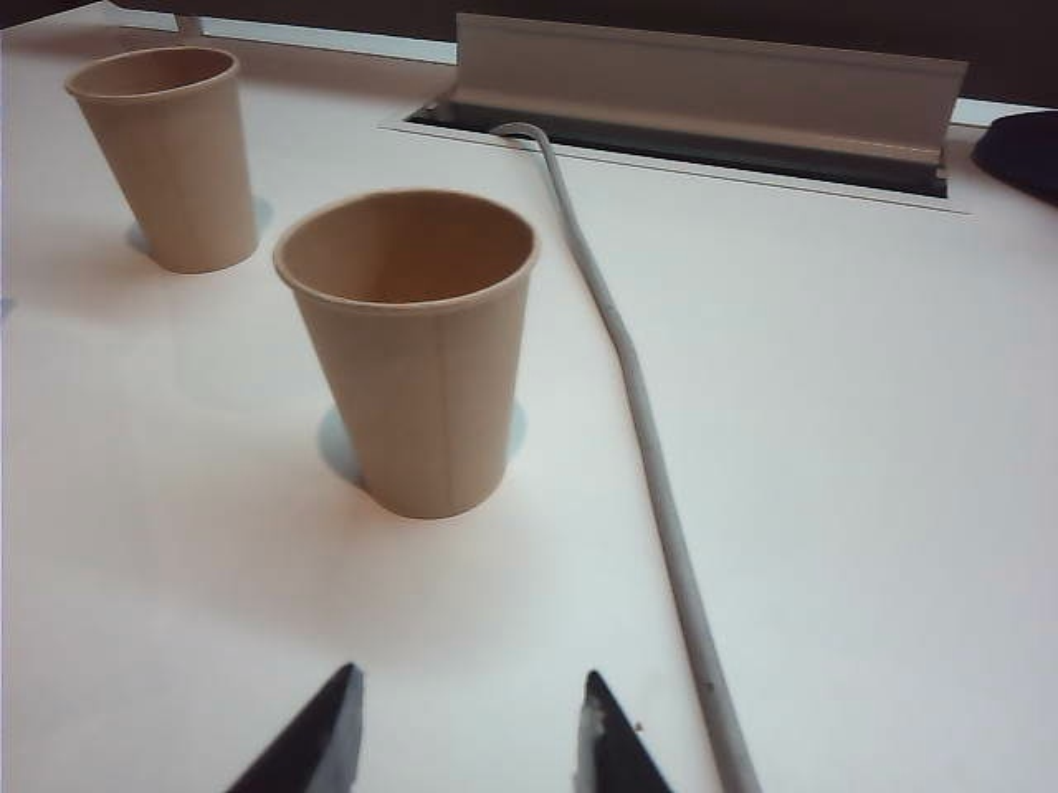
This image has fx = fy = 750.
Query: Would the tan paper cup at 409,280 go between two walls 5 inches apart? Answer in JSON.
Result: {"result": true}
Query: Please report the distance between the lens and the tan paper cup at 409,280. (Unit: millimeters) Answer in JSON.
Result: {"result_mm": 264}
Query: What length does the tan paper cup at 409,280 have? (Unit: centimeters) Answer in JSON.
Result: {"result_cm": 10.5}
